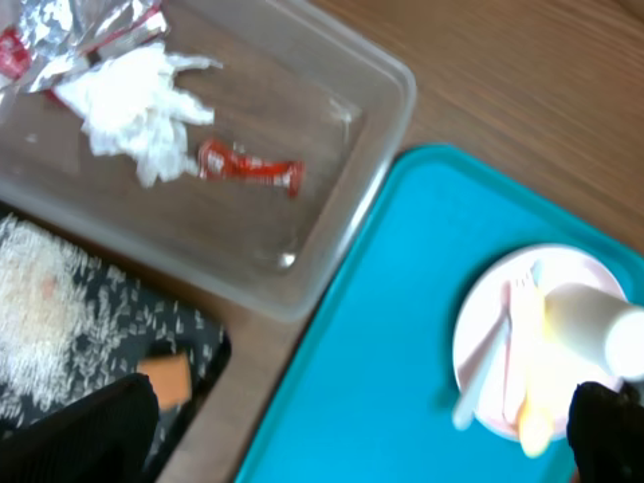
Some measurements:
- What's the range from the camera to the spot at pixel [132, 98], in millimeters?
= 308
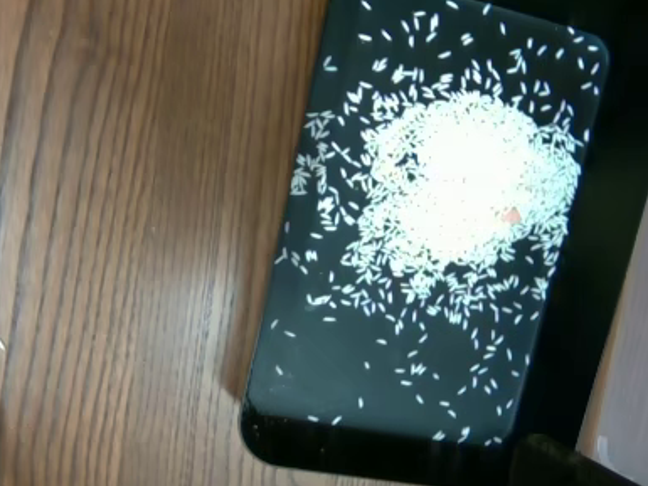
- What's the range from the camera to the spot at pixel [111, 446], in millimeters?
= 287
